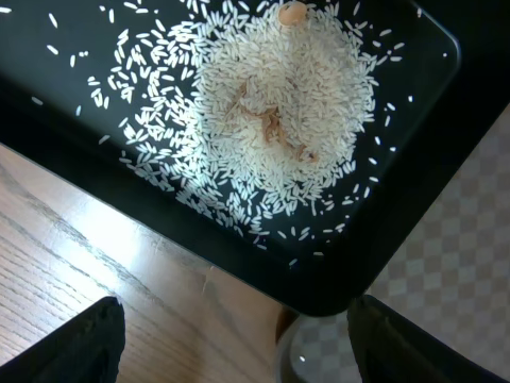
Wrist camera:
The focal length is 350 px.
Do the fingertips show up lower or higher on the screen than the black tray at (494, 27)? lower
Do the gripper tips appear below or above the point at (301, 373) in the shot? above
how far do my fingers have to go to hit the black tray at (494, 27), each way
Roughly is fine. 135mm to the right, then 71mm up, then 125mm forward
